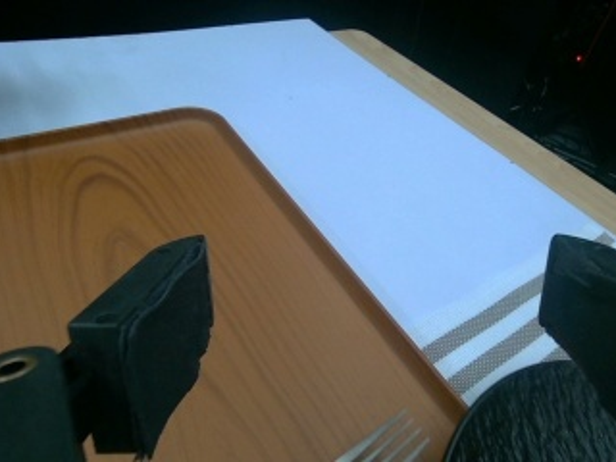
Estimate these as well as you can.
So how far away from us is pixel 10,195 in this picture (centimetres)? 31.0 centimetres
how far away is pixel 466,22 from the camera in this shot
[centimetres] 145.1 centimetres
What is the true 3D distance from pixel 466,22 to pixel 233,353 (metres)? 1.584 metres
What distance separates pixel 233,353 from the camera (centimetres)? 23.9 centimetres
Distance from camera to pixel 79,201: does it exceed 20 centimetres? yes
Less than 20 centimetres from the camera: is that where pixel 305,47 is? no
